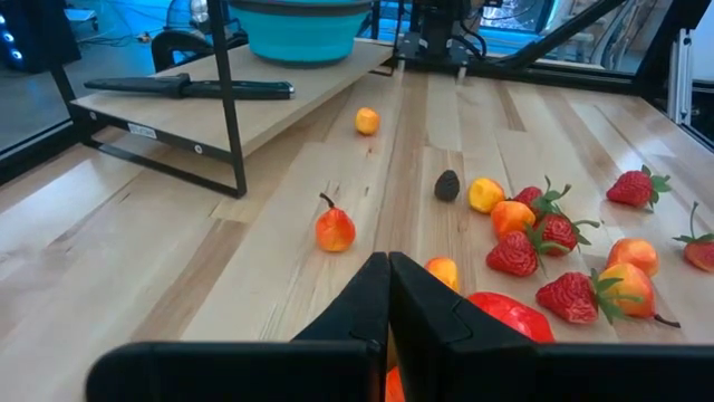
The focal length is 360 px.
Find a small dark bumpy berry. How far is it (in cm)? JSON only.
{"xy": [447, 185], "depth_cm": 32.9}
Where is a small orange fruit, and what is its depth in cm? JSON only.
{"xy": [368, 116], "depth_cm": 41.5}
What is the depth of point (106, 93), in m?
0.362
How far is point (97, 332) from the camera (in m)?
0.208
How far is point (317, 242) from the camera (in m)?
0.280
